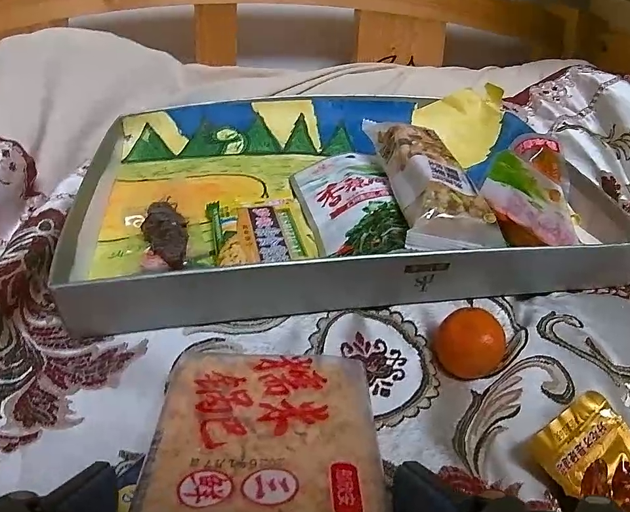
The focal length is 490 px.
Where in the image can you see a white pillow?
(121,85)

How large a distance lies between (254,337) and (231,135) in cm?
24.0

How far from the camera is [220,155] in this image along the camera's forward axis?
15.72 inches

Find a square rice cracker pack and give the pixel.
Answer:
(264, 446)

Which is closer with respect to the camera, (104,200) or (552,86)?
(104,200)

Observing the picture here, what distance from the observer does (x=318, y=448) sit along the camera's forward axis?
14.1 cm

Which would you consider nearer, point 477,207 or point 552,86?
point 477,207

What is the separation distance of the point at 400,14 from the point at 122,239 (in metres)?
0.450

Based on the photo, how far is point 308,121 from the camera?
43.4cm

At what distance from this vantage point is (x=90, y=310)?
0.713 feet

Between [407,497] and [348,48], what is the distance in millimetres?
562

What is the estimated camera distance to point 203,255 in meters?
0.281

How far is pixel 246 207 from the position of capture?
0.311 metres

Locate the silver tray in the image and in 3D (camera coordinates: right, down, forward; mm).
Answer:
(318, 289), at (2, 16, 237)

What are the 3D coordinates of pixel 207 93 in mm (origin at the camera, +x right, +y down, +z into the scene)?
(-97, -158, 441)

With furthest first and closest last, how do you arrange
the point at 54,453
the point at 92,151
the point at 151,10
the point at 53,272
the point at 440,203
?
the point at 151,10, the point at 92,151, the point at 440,203, the point at 53,272, the point at 54,453

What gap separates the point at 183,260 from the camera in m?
0.273

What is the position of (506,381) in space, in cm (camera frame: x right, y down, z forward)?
(8.7, 5.2, 20.1)

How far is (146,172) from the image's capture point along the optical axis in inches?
14.75

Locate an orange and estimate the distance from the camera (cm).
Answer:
(470,342), 21.2 cm

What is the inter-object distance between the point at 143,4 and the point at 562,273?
1.568ft
